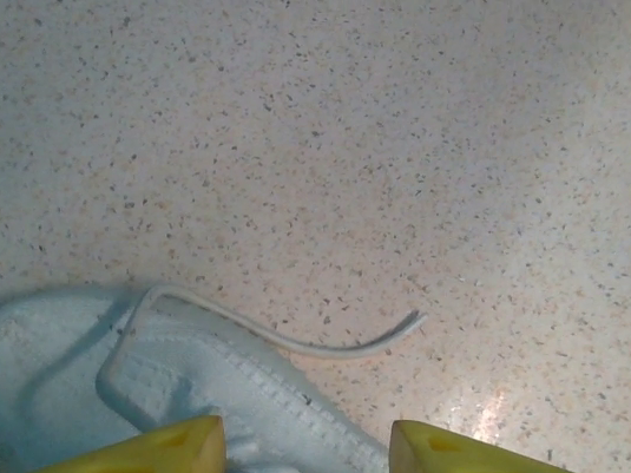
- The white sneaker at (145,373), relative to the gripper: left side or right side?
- Left
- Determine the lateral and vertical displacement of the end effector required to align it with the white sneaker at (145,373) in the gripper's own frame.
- Left by 6.2 cm; down by 4.1 cm
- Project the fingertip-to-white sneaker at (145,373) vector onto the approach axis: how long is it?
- 7.3 cm
